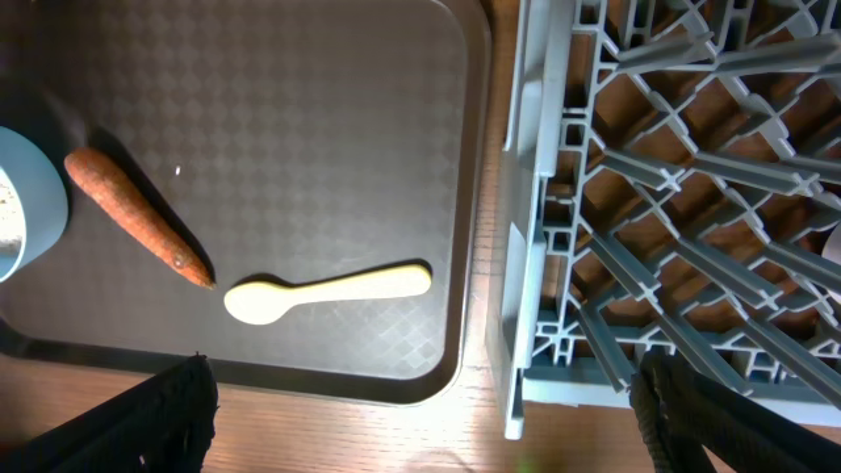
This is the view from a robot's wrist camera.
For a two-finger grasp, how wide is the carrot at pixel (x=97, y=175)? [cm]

2.2 cm

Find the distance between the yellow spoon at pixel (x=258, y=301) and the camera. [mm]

320 mm

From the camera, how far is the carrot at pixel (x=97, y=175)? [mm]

284 mm

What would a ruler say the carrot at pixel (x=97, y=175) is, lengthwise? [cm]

12.8 cm

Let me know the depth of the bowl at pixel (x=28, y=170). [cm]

28.6 cm

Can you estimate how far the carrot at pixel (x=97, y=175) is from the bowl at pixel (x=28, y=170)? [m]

0.049 m

